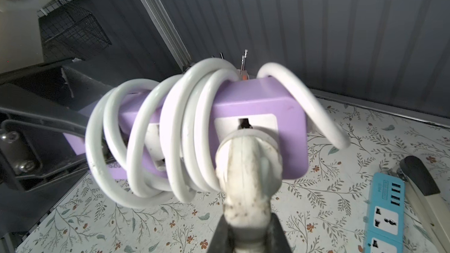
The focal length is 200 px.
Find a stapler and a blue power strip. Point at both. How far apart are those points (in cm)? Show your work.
Stapler: pixel (430, 204), depth ≈ 32.0 cm
Blue power strip: pixel (384, 220), depth ≈ 33.7 cm
Gap in the image plane ≈ 7.1 cm
Depth gap = 33.7 − 32.0 = 1.7 cm
Distance = √(gap in the image plane² + depth gap²) = √(7.1² + 1.7²) = 7.3 cm
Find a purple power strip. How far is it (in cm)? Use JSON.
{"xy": [254, 108], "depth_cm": 10.2}
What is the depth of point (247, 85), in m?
0.118
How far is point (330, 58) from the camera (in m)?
0.514
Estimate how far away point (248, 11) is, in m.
0.550
